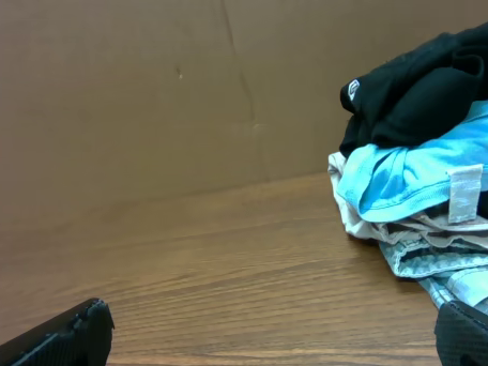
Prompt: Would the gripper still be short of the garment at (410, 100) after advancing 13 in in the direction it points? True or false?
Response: False

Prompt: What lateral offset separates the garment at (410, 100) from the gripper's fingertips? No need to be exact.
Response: Right 0.12 m

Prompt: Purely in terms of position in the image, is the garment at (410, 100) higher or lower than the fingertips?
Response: Higher

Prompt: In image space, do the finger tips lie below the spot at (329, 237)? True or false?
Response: True

